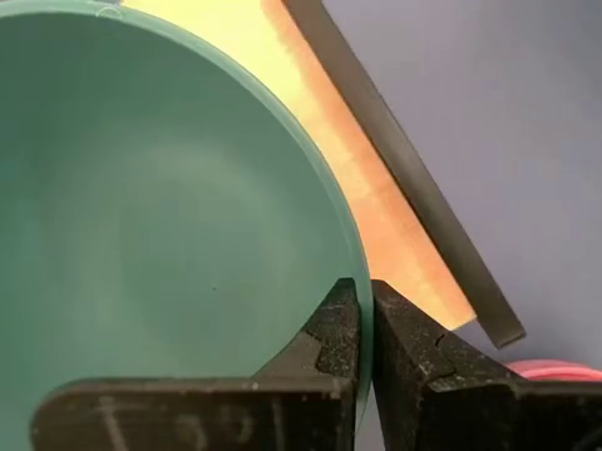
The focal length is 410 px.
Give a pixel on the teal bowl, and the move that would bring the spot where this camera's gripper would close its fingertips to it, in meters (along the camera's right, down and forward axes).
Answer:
(121, 212), offset (-0.076, -0.023, 0.030)

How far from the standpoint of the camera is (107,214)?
0.14 m

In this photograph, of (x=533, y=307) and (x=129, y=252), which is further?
(x=533, y=307)

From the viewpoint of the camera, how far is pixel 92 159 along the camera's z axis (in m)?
0.13

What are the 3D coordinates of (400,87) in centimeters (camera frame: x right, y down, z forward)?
(8.3, -11.6, 33.4)

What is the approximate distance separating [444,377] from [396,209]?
0.417 feet

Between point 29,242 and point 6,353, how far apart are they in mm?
38

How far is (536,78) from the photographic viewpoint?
1.007 feet

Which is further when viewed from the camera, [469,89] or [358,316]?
[469,89]

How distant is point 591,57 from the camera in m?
0.30

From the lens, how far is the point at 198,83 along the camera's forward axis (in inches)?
4.36

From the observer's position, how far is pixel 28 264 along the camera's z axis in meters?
0.14

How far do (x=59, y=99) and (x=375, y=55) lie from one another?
10.97 inches

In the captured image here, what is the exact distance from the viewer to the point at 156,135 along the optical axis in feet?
0.42

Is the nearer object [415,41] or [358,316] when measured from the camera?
[358,316]

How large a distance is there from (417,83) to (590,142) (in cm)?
13.9

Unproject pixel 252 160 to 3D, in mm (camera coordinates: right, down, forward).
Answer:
(-14, -19, 121)

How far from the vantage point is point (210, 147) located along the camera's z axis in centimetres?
12.5
